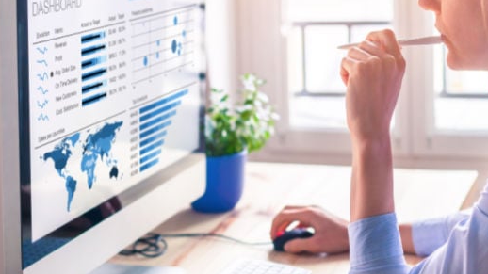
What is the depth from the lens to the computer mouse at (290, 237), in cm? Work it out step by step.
Opposite edges: (273, 248), (312, 228)
True size parallel to the image plane ≈ 8.0 cm
Apparent size = √((312 - 273)² + (248 - 228)²) = 44 px
Focal length ≈ 970 px
Distance = focal length · true size / apparent size = 970 · 8.0 / 44 = 176.4 cm
